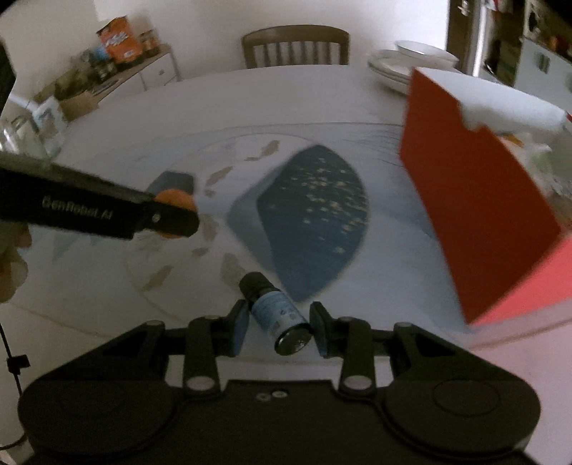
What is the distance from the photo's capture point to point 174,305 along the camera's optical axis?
18.3 centimetres

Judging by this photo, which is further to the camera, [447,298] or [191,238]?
[191,238]

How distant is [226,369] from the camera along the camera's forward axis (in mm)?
156

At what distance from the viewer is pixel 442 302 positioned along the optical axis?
0.171 metres

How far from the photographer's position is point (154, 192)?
0.251 metres

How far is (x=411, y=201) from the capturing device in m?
0.234

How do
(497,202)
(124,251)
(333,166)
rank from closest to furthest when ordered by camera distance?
(497,202) < (124,251) < (333,166)

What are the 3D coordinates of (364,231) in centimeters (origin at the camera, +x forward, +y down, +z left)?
(21.5, -1.6, -6.5)

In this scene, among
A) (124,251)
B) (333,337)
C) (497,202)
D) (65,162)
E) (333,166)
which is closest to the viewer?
(333,337)

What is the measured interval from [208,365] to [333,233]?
0.168m

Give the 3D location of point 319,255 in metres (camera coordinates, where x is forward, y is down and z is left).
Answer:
(0.203, 0.003, -0.025)

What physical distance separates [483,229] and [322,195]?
146 mm

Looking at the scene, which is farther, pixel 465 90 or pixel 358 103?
pixel 358 103

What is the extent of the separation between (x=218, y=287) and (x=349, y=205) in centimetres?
13.2

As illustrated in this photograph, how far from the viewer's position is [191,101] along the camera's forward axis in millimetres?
407

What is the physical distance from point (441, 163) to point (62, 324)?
0.352 meters

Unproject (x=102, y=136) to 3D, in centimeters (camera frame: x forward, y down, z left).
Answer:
(37.4, -21.0, 33.9)

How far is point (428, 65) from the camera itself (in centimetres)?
28.7

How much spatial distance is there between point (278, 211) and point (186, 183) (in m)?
0.107

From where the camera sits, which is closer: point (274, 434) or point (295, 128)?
point (274, 434)

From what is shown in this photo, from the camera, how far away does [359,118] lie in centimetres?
33.5

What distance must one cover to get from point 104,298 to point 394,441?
0.225m

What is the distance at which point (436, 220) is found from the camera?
0.203 m
